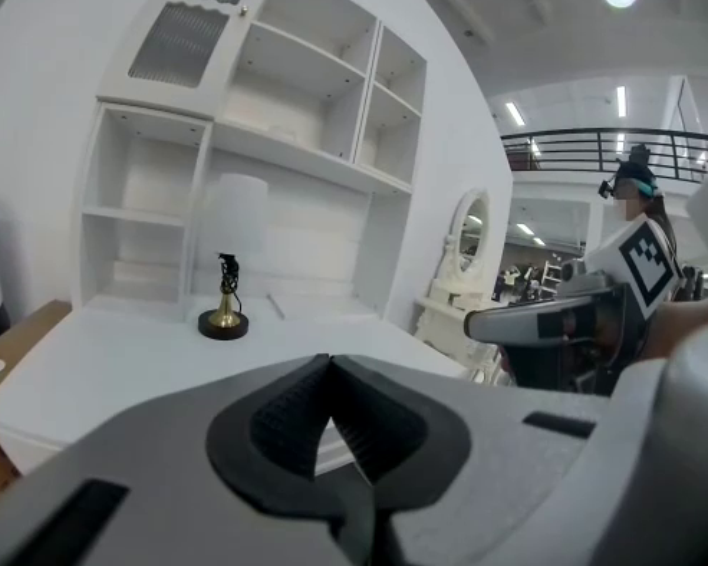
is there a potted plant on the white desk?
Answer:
No, no plant there.
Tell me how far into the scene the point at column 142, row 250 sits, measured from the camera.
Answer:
~523 mm
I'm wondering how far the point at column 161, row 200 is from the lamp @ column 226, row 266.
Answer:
~383 mm
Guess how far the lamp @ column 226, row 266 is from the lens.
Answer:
~467 mm
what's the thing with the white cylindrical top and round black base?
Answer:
It's a table lamp.
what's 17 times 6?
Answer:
102
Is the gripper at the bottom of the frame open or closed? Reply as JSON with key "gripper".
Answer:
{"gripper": "closed"}
